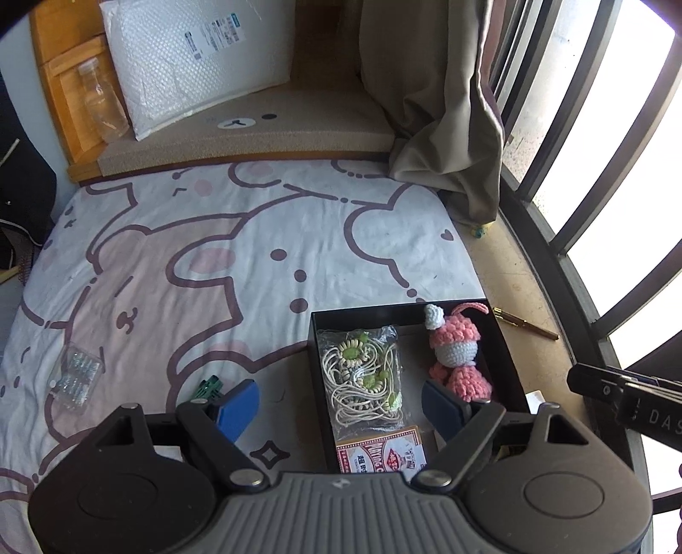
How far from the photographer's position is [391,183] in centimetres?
53.4

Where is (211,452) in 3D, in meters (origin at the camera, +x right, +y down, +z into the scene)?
(-0.032, 0.034, 0.068)

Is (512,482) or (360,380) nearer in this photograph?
(512,482)

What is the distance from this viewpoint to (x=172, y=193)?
450 mm

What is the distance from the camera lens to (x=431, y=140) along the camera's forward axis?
18.95 inches

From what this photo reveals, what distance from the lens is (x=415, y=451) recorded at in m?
0.284

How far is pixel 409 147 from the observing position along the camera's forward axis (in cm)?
49.8

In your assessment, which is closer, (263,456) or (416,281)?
(263,456)

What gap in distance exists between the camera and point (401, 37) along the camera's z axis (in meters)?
0.456

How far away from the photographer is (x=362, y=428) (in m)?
0.295

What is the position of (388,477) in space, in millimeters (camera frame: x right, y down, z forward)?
(10, 35, 62)

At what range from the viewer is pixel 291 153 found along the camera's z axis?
1.694 ft

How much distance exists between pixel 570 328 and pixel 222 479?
48.0 centimetres

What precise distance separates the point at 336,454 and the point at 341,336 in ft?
0.407

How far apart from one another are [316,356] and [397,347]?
0.085 metres

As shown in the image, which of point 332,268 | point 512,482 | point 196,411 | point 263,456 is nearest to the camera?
point 512,482

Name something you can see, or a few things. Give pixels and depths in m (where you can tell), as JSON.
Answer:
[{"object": "clear plastic pack", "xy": [75, 375]}, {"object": "bubble mailer", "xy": [196, 60], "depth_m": 0.427}, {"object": "black box", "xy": [318, 341]}, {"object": "pen", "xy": [527, 324], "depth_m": 0.454}]

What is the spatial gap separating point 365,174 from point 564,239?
0.353 meters
